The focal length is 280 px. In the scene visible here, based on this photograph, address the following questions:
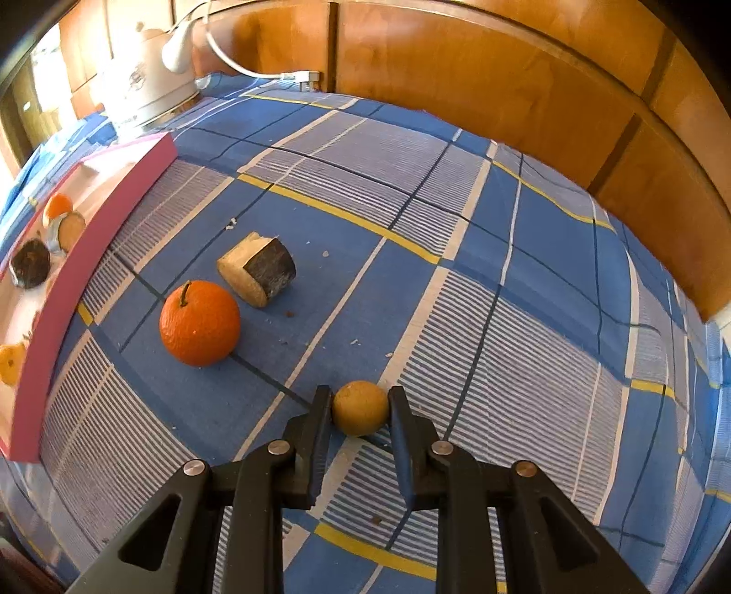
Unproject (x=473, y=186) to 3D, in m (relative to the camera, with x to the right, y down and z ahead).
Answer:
(0.095, -0.111, 0.202)

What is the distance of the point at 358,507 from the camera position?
0.101 meters

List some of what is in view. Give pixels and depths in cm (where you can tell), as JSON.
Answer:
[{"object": "small tan round fruit", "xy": [360, 408], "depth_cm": 10.7}, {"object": "blue checked tablecloth", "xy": [503, 273], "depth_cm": 16.4}, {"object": "pink-rimmed tray", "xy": [91, 237]}]

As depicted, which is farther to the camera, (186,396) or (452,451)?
(186,396)

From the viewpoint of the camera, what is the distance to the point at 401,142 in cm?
22.3

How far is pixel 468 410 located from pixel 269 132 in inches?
11.27

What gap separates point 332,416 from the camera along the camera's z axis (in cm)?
11.2

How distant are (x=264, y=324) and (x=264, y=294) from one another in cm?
1.9

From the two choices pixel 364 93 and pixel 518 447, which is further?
pixel 364 93

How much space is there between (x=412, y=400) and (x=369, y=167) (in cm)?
17.6

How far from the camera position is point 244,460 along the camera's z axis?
6.9cm

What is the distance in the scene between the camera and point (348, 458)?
0.112m

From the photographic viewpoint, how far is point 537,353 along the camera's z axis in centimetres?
14.2

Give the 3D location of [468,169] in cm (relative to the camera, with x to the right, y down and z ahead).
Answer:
(9.8, -13.5, 21.3)

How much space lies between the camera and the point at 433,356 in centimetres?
13.7

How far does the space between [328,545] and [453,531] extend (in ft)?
0.246

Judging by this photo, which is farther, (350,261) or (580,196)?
(580,196)

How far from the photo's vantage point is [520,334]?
0.146 meters
